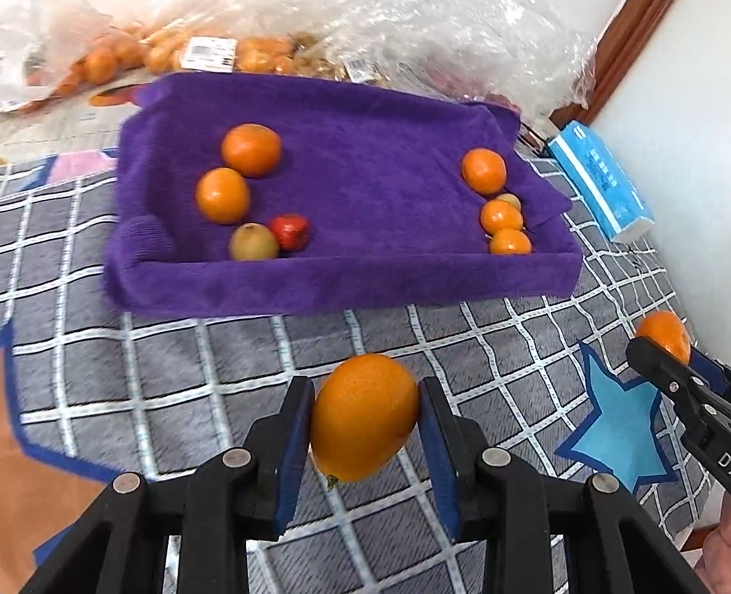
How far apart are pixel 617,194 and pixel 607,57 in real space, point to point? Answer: About 363 mm.
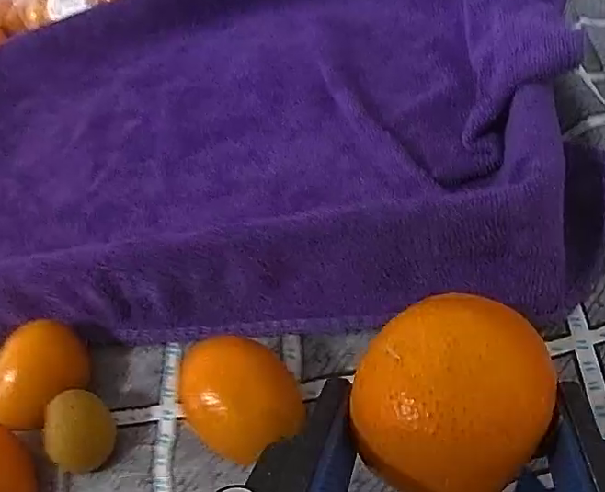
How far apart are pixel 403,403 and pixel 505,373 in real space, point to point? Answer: About 19 mm.
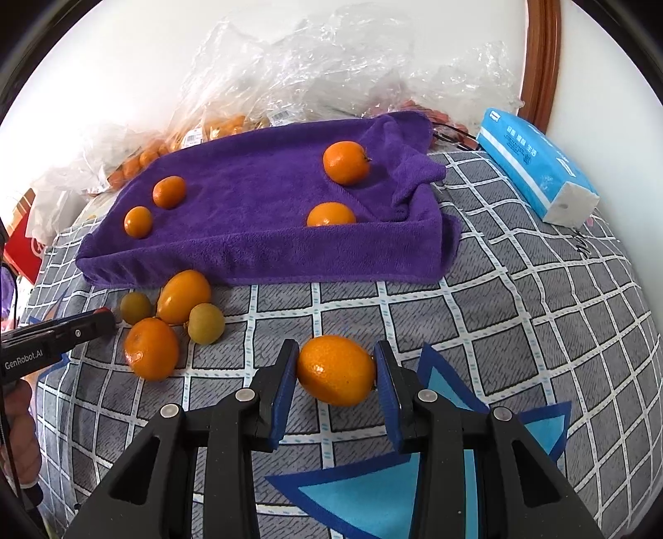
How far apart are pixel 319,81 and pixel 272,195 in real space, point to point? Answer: About 180 mm.
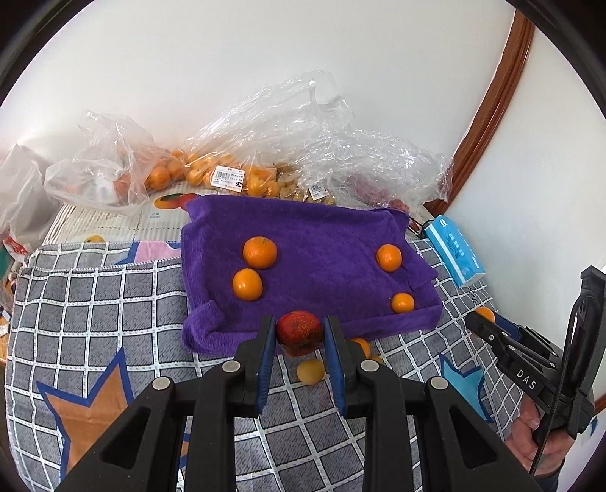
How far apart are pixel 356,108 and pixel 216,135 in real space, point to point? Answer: About 290 mm.
